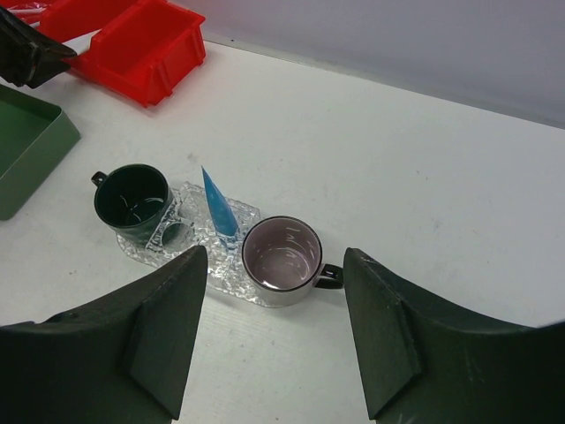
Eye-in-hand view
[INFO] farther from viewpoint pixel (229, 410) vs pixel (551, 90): pixel (551, 90)
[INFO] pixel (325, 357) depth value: 417 mm
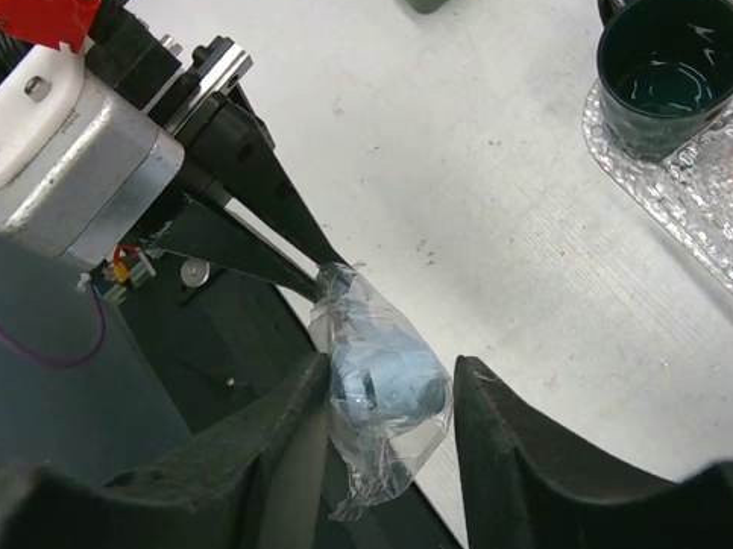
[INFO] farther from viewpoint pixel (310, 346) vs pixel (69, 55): pixel (310, 346)
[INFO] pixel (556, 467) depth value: 75 mm
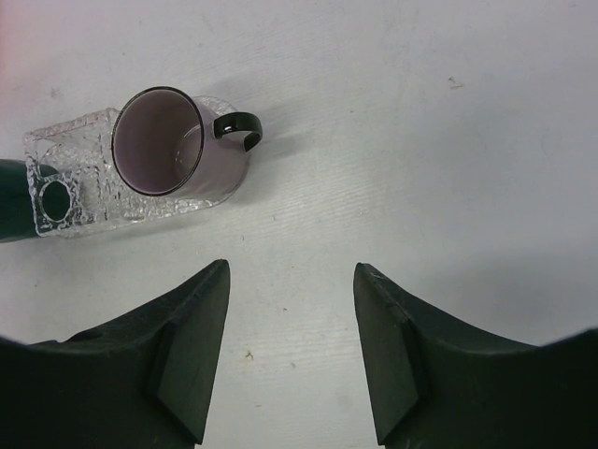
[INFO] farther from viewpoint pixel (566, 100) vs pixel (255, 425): pixel (255, 425)
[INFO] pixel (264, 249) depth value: 359 mm
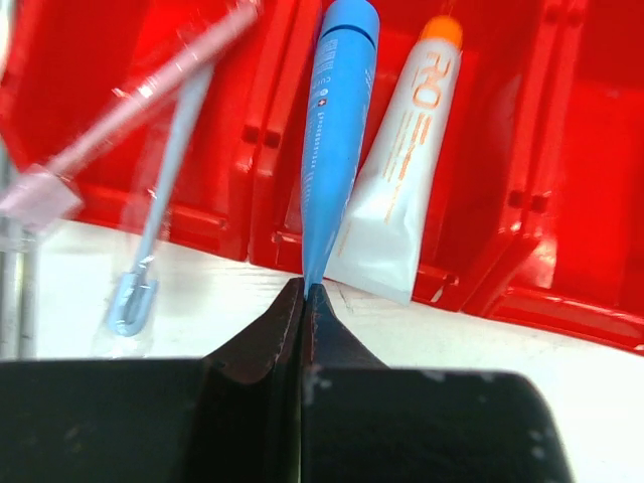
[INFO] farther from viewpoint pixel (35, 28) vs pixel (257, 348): pixel (35, 28)
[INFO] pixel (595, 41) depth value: 225 mm
